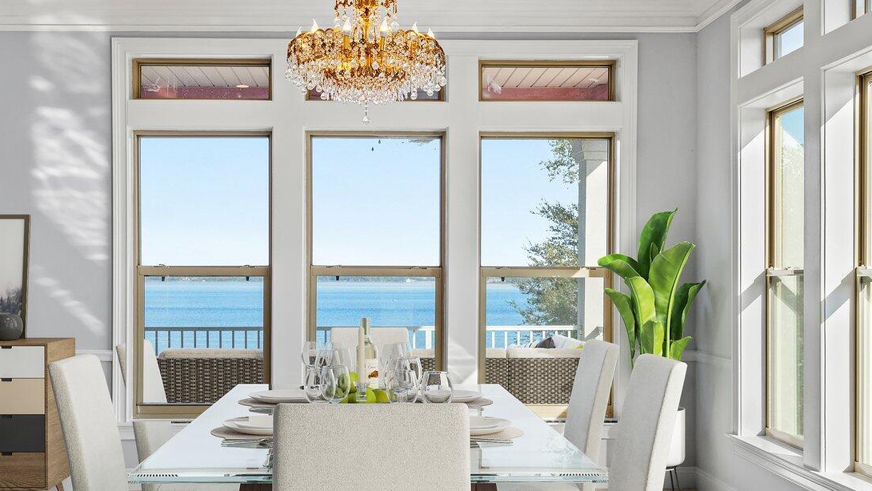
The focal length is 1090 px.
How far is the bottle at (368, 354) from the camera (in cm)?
388.5
